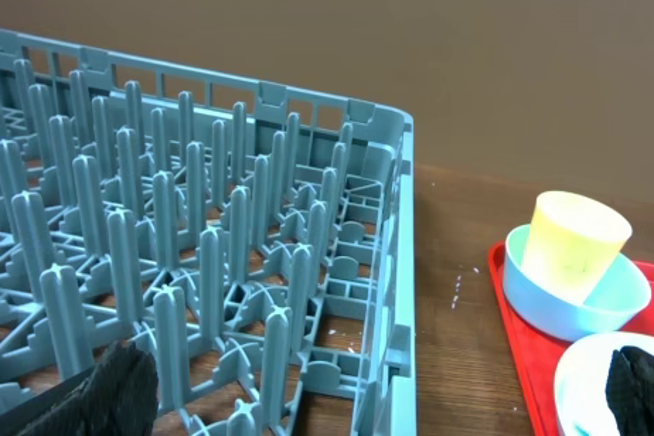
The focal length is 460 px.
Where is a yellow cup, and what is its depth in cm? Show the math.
Location: (578, 237)
Edges: (531, 226), (610, 265)
Size in pixels = √((610 − 531)² + (265 − 226)²) = 88 px
True size ≈ 6.6 cm
Distance = focal length × true size ÷ size in pixels = 460 × 6.6 ÷ 88 = 34.5 cm
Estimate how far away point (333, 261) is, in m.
0.365
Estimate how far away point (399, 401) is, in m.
0.172
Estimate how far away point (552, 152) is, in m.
0.619
